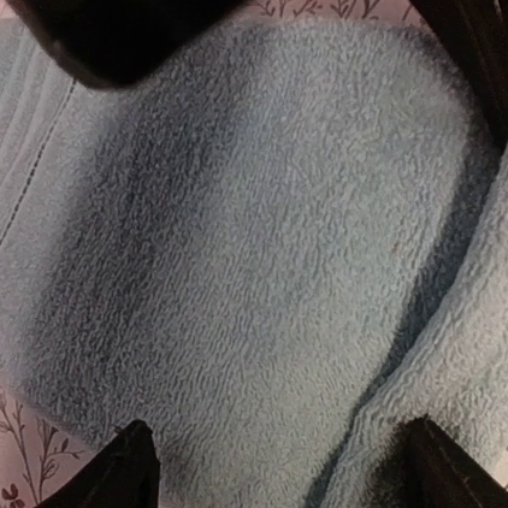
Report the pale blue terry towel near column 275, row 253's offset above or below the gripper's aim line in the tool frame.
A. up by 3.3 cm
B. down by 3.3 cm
A. up by 3.3 cm
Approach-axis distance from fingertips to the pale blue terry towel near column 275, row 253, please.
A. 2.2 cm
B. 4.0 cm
B. 4.0 cm
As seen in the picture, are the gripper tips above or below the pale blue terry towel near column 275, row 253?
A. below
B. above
A. below
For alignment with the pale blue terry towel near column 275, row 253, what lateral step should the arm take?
Left by 0.2 cm.
